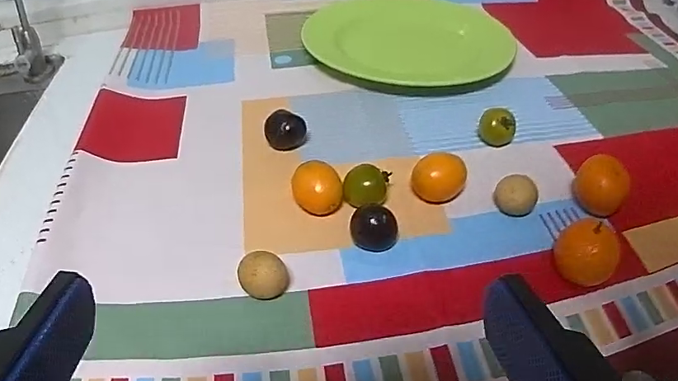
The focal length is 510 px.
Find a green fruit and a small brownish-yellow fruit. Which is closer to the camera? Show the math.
Green fruit: pixel (498, 122), depth ≈ 35.1 cm
Small brownish-yellow fruit: pixel (264, 275), depth ≈ 25.6 cm
Comparison: 25.6 < 35.1
Closer to the camera: small brownish-yellow fruit
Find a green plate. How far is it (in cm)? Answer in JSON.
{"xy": [383, 39], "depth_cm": 51.8}
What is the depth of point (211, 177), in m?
0.352
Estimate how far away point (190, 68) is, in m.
0.498
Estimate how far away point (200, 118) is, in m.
0.419
